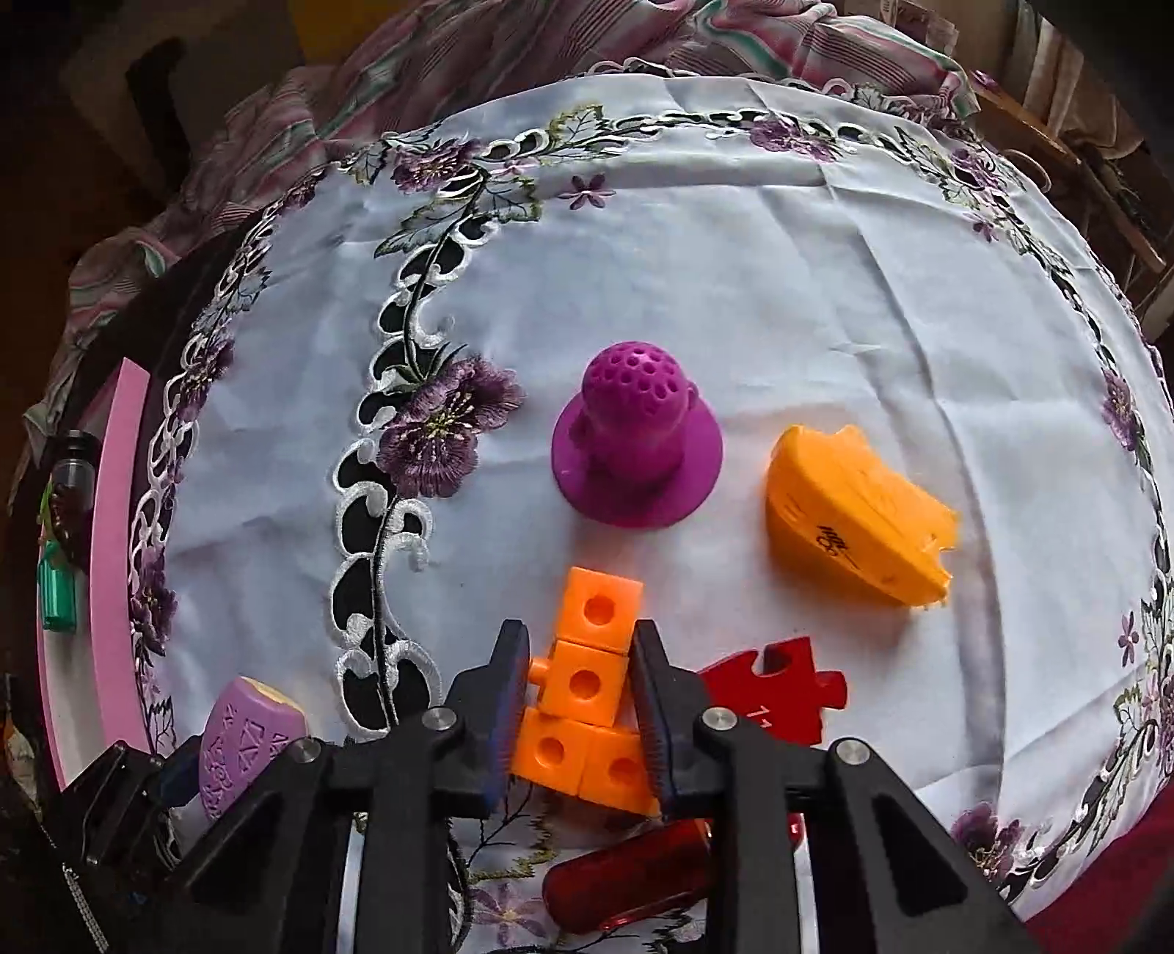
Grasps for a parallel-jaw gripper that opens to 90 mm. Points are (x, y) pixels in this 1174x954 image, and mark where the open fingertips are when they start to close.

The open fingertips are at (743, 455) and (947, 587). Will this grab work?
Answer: Yes

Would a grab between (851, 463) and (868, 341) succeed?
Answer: No

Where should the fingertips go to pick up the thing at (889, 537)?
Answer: [[823, 587], [884, 459]]

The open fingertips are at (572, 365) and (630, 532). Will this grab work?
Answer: Yes

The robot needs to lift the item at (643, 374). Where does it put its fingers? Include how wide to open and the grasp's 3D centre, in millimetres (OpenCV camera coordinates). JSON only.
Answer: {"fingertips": [[539, 432], [716, 432]], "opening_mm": 56, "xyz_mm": [16, -25, 137]}

